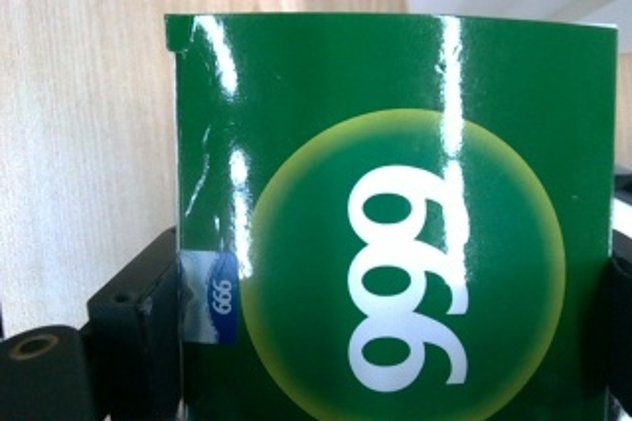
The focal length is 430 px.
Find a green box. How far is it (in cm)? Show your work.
Position in the image: (395, 137)
Opposite edges: (180, 234), (609, 234)
Apparent size = 609 - 180 = 429 px
Actual size ~ 7.6 cm
Depth = focal length * actual size / apparent size = 430 * 7.6 / 429 = 7.6 cm
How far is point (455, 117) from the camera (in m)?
0.073
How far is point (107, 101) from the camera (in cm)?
19.8
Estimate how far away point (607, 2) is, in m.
0.127
